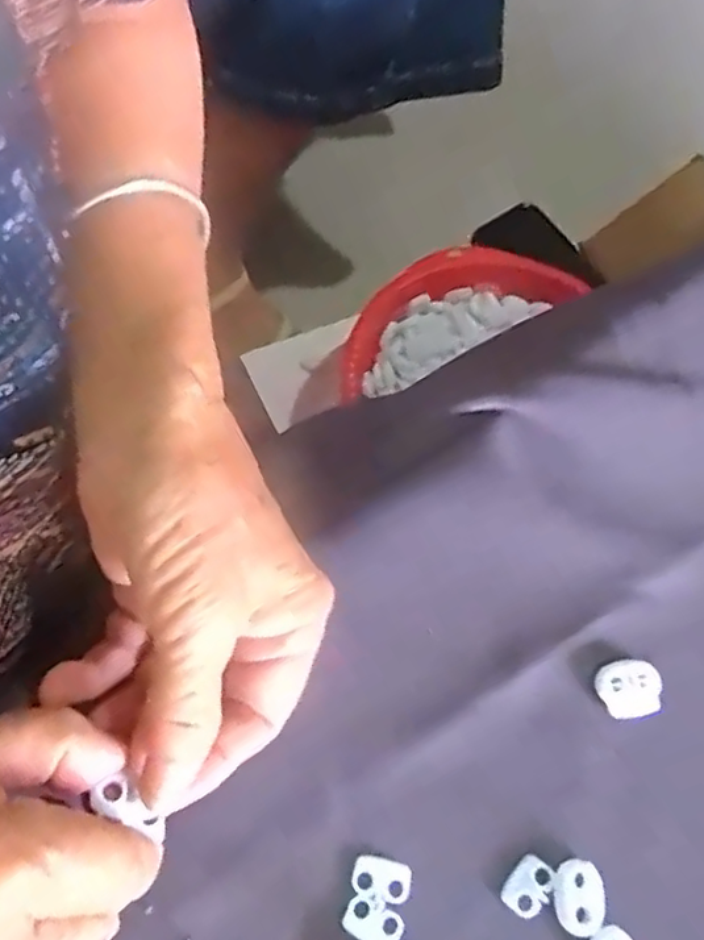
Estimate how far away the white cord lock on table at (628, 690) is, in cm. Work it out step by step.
Endpoints: (593, 688), (663, 688)
Physical span ≈ 2.4 cm
Span in pixels = 663 - 593 = 70 px
Focal length ≈ 800 px
Distance = focal length · physical span / span in pixels = 800 · 2.4 / 70 = 27.4 cm
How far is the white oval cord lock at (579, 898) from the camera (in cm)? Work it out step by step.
Endpoints: (579, 859), (579, 938)
Physical span ≈ 2.5 cm
Span in pixels = 938 - 859 = 79 px
Distance = focal length · physical span / span in pixels = 800 · 2.5 / 79 = 25.3 cm
